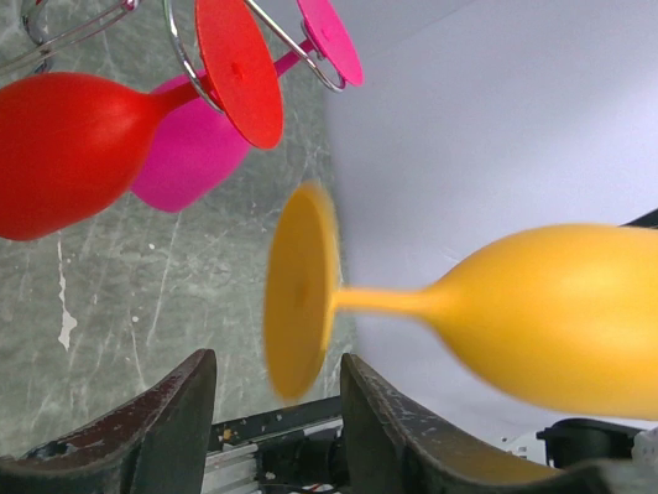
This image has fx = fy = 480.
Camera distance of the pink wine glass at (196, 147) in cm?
about 32.2 cm
